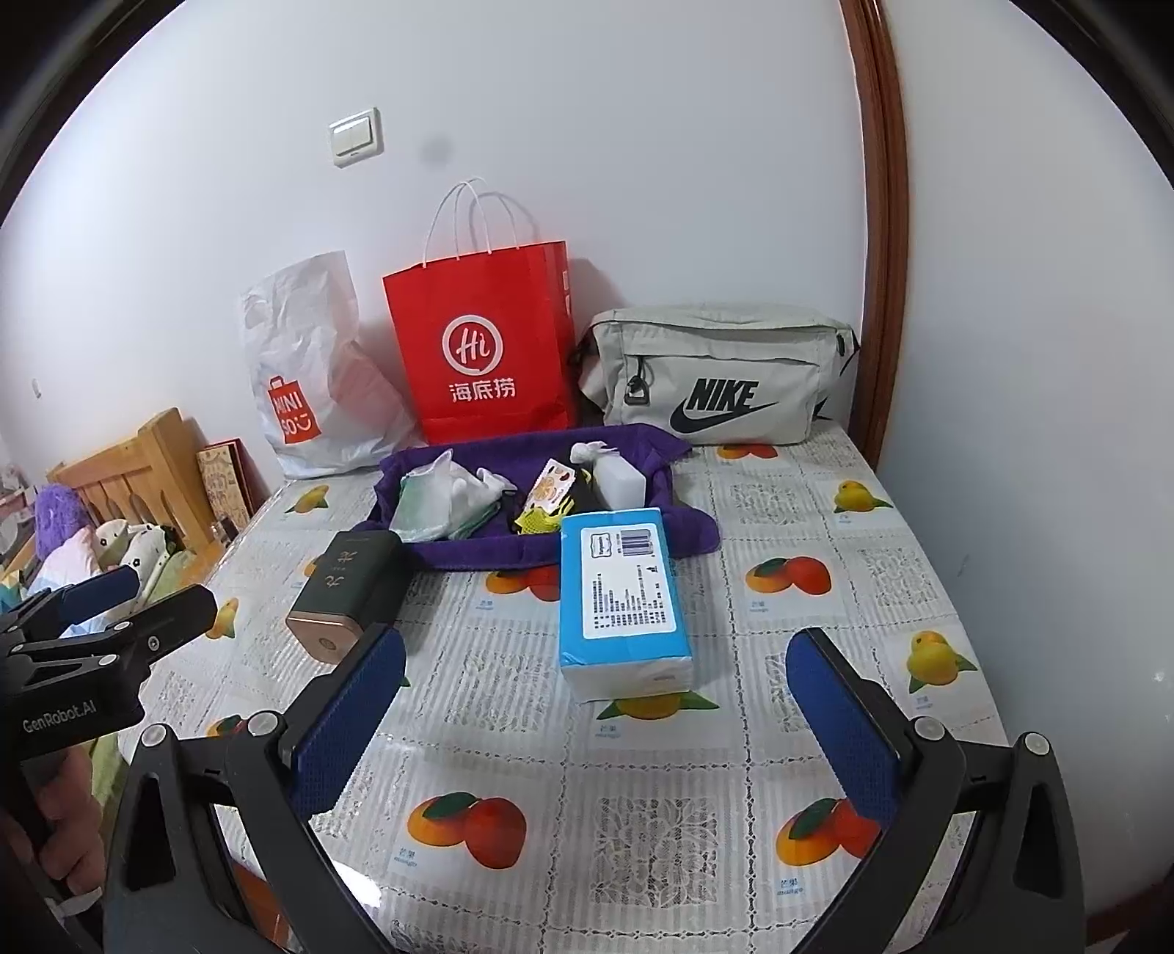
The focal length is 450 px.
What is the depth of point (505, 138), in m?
0.487
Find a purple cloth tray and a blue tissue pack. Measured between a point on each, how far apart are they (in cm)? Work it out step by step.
Purple cloth tray: pixel (650, 448), depth: about 53.3 cm
Blue tissue pack: pixel (621, 627), depth: about 30.1 cm
Gap across the image: about 15.5 cm
Depth gap = 53.3 - 30.1 = 23.2 cm
Straight-line distance = sqrt(gap across the image^2 + depth gap^2) = sqrt(15.5^2 + 23.2^2) = 27.9 cm
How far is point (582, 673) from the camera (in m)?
0.289
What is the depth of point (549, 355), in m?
0.558
